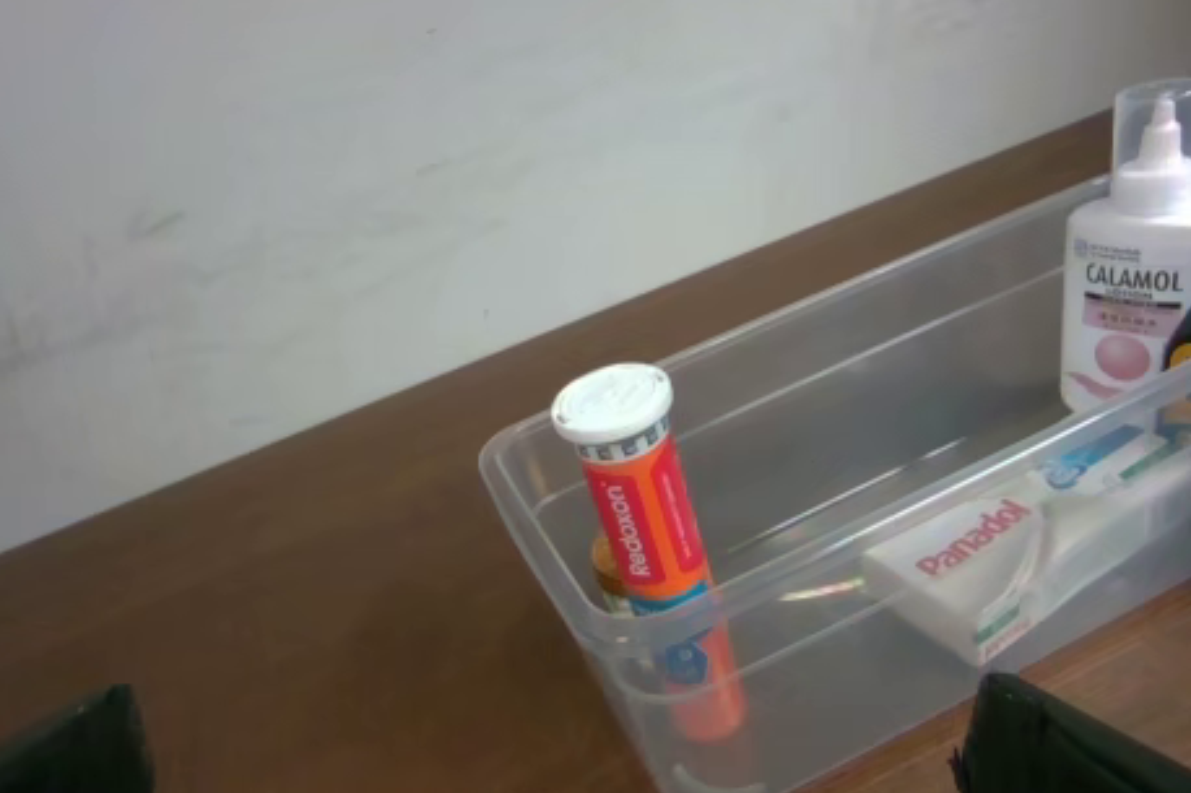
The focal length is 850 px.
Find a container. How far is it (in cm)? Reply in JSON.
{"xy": [864, 412], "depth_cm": 36.4}
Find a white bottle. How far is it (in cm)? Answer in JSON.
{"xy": [1142, 232], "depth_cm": 32.4}
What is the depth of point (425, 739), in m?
0.33
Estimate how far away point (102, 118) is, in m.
0.51
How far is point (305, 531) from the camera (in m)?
0.49
